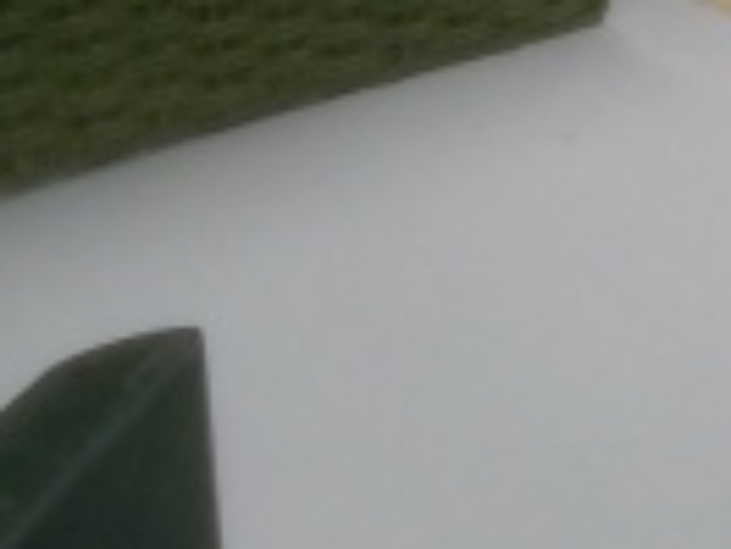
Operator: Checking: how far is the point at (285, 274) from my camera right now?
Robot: Approximately 370 millimeters
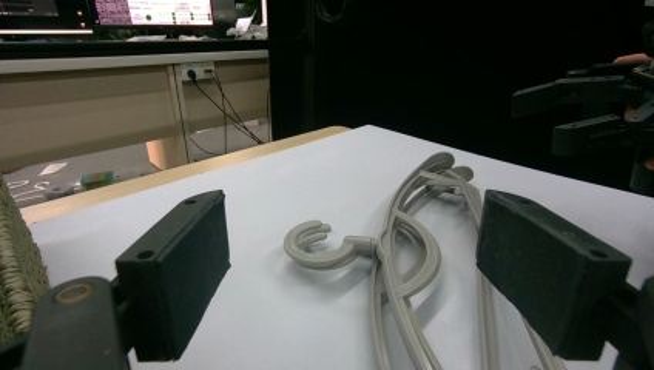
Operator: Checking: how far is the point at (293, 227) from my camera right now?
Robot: Approximately 383 millimeters
